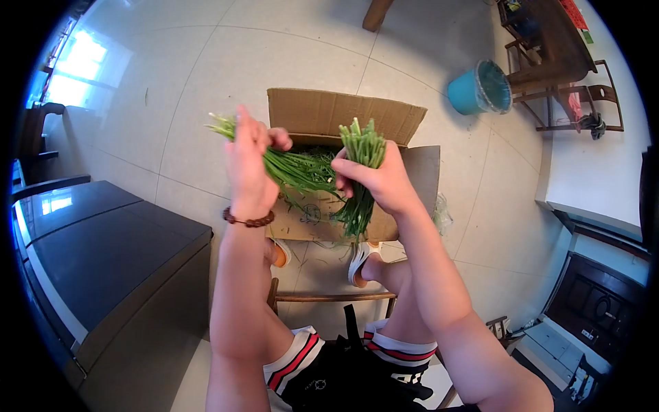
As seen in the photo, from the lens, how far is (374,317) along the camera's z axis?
104.0 cm

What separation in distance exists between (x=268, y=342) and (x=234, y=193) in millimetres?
252

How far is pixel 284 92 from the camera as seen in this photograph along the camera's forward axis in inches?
15.54

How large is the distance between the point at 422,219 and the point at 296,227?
352mm

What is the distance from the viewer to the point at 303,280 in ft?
2.989

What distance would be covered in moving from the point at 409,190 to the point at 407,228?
0.059 m

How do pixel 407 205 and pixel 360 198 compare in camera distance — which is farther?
pixel 360 198

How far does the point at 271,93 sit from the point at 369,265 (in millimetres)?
669

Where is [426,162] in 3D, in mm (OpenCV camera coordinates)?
(228, -97, 481)

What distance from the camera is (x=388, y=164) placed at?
0.256 m

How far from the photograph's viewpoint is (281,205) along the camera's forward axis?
1.766ft

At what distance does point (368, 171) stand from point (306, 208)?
0.317m

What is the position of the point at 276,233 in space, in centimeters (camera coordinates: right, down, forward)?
(-15.4, 8.5, 54.4)

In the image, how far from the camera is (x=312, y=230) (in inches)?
21.75

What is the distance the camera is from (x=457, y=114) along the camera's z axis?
861 millimetres

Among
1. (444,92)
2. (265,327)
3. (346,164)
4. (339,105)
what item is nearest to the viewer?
(346,164)

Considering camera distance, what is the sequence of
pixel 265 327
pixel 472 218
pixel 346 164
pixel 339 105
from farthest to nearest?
pixel 472 218 → pixel 339 105 → pixel 265 327 → pixel 346 164

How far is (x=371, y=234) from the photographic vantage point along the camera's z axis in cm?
55.3

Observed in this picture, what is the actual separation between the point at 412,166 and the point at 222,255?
500 millimetres

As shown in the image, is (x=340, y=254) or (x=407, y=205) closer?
(x=407, y=205)

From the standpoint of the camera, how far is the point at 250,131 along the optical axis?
0.227m

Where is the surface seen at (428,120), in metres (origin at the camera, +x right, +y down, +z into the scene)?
(0.438, -0.377, 0.864)

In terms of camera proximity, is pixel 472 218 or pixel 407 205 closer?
pixel 407 205
